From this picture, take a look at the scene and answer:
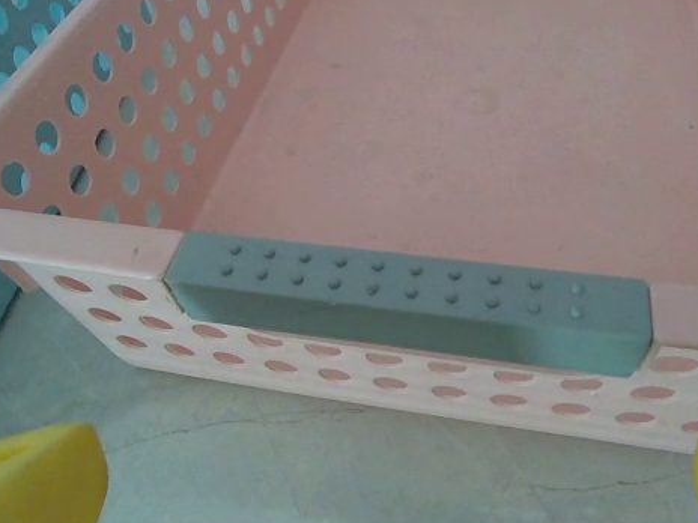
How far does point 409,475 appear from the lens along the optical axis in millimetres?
159

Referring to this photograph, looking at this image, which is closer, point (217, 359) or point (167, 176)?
point (217, 359)

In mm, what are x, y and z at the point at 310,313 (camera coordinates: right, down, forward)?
(-6, 9, 101)

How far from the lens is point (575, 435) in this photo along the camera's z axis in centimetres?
15.0

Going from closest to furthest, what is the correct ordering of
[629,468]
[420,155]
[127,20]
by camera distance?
[629,468]
[127,20]
[420,155]

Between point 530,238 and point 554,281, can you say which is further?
point 530,238

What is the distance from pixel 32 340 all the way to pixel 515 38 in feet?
0.752

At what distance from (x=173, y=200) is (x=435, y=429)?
0.383ft

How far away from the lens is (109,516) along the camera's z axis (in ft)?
0.543

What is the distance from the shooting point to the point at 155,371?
0.190m

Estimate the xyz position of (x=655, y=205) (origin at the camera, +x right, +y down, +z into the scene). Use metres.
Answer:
(0.105, -0.019, 0.194)

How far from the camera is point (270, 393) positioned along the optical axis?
18.0 cm

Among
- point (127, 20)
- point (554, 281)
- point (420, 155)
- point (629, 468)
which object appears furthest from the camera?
point (420, 155)

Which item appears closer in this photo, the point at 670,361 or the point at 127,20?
the point at 670,361

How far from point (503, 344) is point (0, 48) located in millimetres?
189

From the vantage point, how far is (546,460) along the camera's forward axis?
0.155 m

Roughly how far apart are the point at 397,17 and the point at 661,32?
122mm

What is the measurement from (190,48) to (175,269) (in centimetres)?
13.3

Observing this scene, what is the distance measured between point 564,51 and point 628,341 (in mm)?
203

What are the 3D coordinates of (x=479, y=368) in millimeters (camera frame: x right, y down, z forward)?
(27, 23, 124)

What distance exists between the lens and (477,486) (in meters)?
0.155

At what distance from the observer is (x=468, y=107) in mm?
238

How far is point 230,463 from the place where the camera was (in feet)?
0.553
